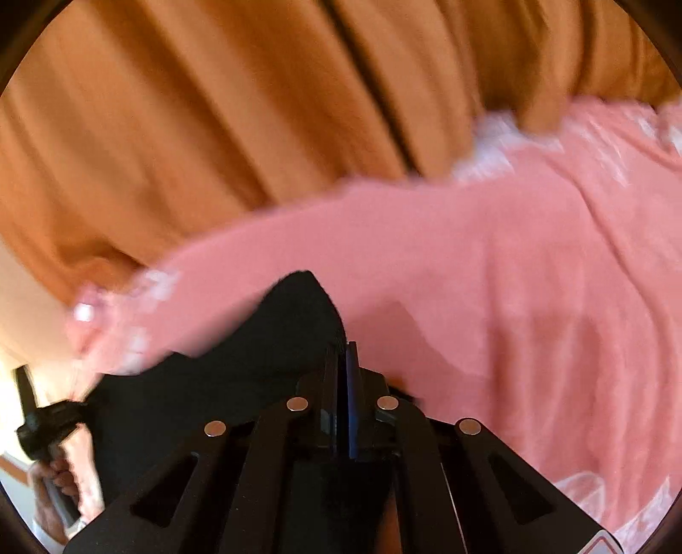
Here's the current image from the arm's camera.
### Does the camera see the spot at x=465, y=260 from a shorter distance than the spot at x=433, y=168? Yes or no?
yes

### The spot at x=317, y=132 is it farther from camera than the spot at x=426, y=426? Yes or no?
yes

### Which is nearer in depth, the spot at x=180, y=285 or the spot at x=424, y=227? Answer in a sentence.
Depth-wise, of the spot at x=180, y=285 and the spot at x=424, y=227, the nearer is the spot at x=424, y=227.

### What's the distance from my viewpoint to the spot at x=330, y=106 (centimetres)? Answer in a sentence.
The distance from the camera to the spot at x=330, y=106 is 25.6 cm.

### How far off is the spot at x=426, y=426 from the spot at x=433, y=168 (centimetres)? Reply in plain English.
Straight-line distance, the spot at x=433, y=168 to the spot at x=426, y=426: 29.2 cm.

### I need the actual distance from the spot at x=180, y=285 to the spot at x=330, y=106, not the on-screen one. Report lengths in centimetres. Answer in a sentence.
The vector from the spot at x=180, y=285 to the spot at x=330, y=106 has a length of 36.7 cm.

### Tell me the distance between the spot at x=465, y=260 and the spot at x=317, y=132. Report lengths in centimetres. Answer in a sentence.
From the spot at x=465, y=260 to the spot at x=317, y=132 it is 23.7 cm.

